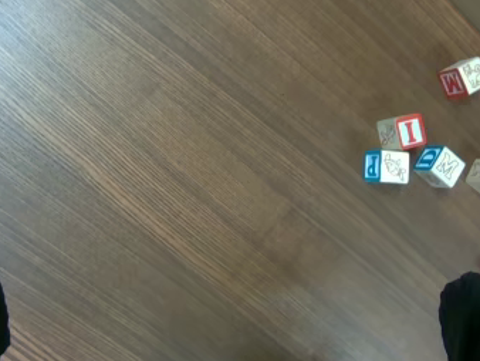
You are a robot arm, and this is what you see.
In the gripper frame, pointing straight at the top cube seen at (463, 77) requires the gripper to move down.
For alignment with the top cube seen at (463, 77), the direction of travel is right.
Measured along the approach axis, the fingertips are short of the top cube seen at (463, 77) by 368 millimeters.
